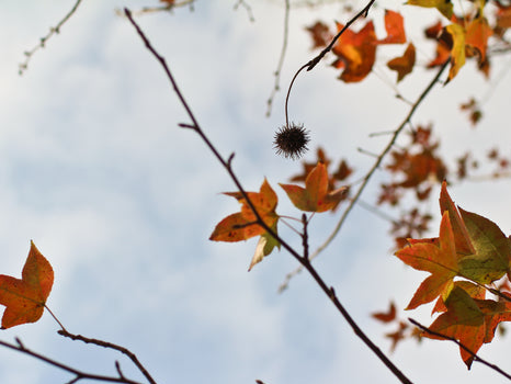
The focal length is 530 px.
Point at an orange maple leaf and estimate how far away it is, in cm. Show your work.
Position in the image: (432, 263)
Opposite edges: (424, 303), (445, 211)
Size in pixels = √((445 − 424)² + (303 − 211)²) = 94 px
True size ≈ 6.8 cm
Depth = focal length × true size / size in pixels = 530 × 6.8 / 94 = 38.3 cm
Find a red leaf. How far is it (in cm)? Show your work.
Position in the image: (23, 290)
Opposite edges: (1, 327), (45, 258)
Size in pixels = √((45 − 1)² + (327 − 258)²) = 82 px
True size ≈ 6.4 cm
Depth = focal length × true size / size in pixels = 530 × 6.4 / 82 = 41.4 cm
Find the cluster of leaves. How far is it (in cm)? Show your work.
Position in the image: (468, 278)
Opposite edges: (442, 185), (488, 341)
Size in pixels = √((488 − 442)² + (341 − 185)²) = 163 px
True size ≈ 11.7 cm
Depth = focal length × true size / size in pixels = 530 × 11.7 / 163 = 38.0 cm
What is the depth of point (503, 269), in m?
0.387
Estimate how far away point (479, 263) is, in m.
0.386
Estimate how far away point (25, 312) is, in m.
0.418
